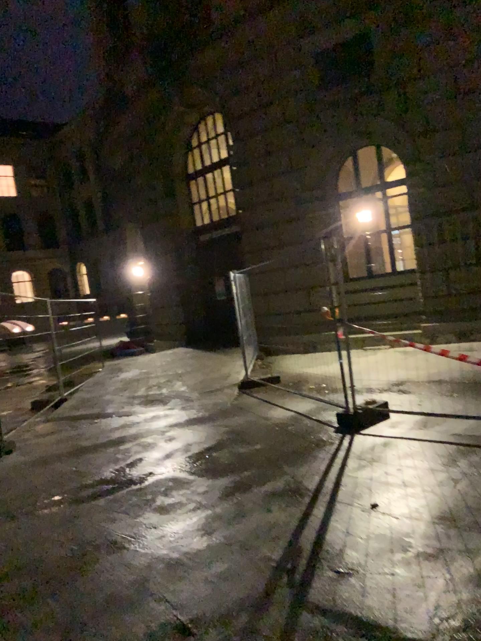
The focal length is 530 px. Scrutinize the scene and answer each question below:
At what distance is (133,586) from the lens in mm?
2846

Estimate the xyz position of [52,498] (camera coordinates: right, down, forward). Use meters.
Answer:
(-1.54, 1.53, 4.41)

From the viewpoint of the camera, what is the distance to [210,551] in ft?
10.2

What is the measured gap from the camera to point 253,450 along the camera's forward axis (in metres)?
4.99

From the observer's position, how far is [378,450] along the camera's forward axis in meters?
4.57

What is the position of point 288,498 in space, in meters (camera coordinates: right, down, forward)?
(0.35, 1.32, 3.80)

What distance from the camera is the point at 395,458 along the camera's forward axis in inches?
171

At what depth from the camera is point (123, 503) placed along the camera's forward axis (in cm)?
408

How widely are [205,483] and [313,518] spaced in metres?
1.14

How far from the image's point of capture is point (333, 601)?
2.49m

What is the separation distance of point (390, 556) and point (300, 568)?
0.48 m

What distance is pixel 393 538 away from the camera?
119 inches

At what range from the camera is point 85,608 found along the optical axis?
2688 millimetres

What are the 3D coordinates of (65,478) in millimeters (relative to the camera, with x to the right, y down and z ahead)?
(-1608, 1522, 4934)
